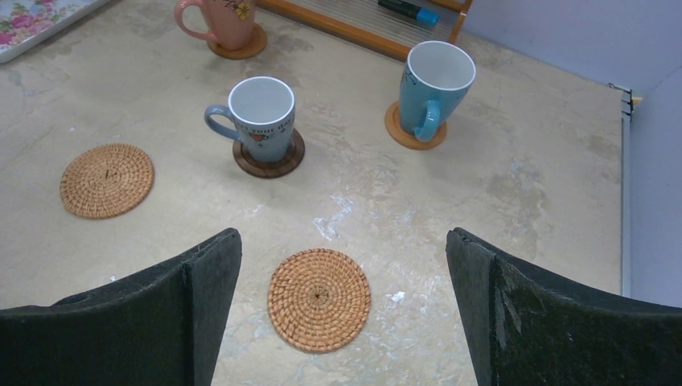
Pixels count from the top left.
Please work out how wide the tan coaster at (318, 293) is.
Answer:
10.6cm
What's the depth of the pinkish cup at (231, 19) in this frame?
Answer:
46.5cm
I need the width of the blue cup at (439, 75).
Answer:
7.3cm
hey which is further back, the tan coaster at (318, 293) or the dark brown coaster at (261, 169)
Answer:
The dark brown coaster
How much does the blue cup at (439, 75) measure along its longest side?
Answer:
11.8cm
